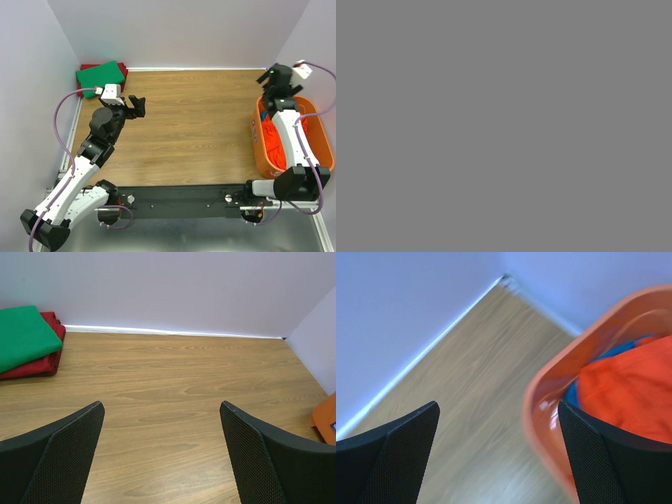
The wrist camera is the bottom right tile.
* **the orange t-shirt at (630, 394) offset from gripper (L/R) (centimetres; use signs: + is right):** 19
